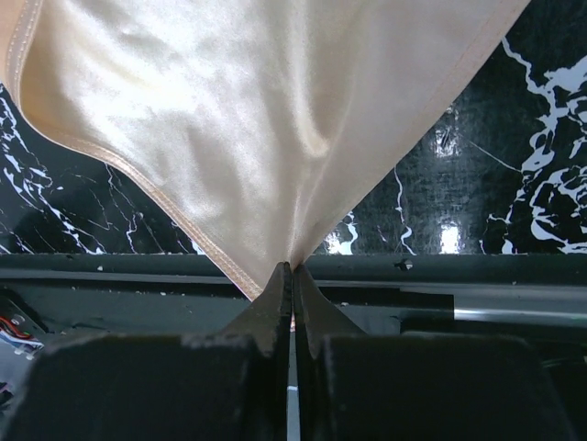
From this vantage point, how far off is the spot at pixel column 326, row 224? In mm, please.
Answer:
174mm
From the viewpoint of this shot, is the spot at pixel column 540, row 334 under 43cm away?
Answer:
yep
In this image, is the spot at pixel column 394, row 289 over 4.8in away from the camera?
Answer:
yep
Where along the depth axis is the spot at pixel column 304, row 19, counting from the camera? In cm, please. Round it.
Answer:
14cm
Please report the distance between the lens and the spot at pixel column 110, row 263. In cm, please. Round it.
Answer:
30cm
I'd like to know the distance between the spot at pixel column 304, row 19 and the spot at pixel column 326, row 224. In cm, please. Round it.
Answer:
9cm
